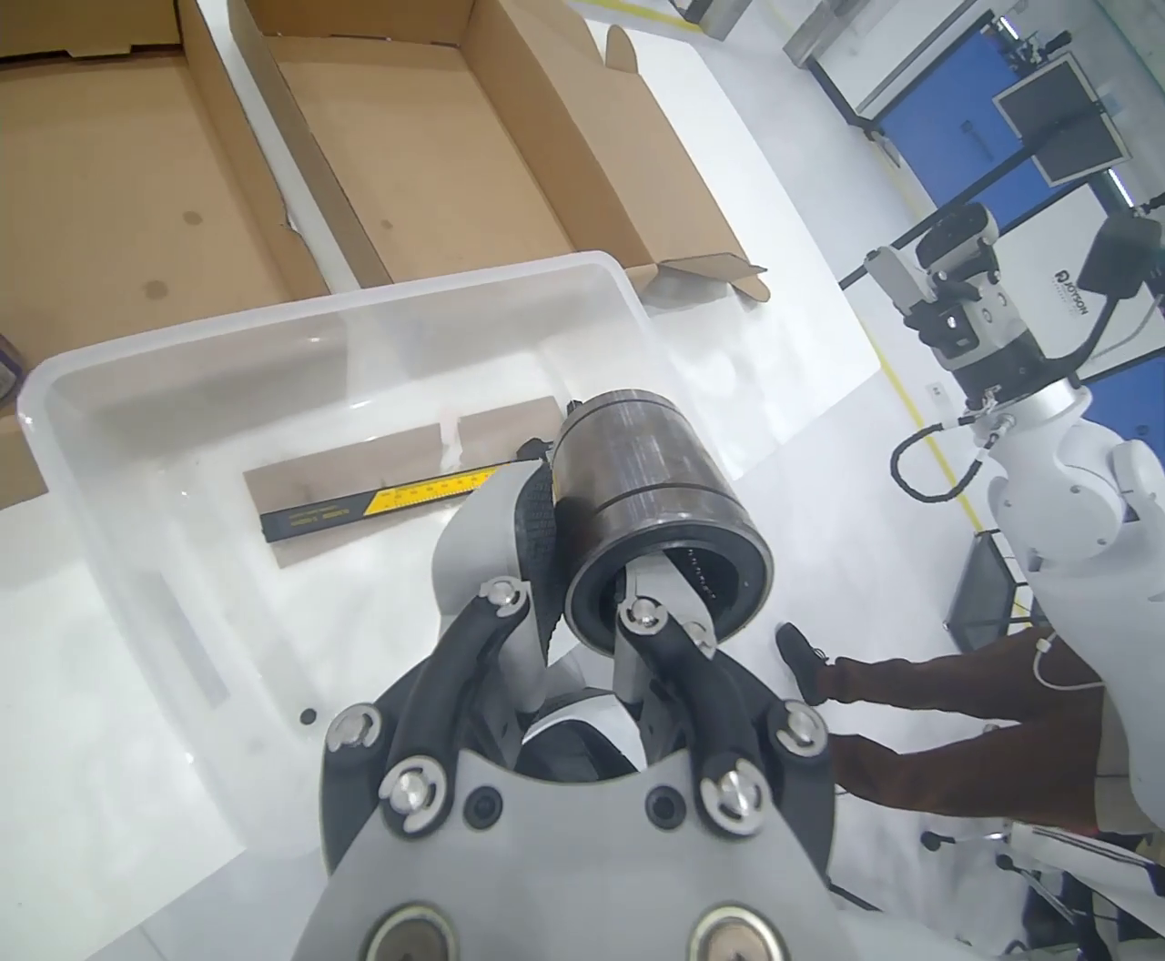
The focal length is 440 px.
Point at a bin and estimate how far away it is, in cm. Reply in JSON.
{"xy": [271, 319], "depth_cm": 17.8}
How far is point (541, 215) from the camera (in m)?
0.395
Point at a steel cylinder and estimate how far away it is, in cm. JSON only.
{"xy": [652, 473], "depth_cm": 11.6}
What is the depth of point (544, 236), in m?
0.391
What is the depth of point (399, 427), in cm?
29.0
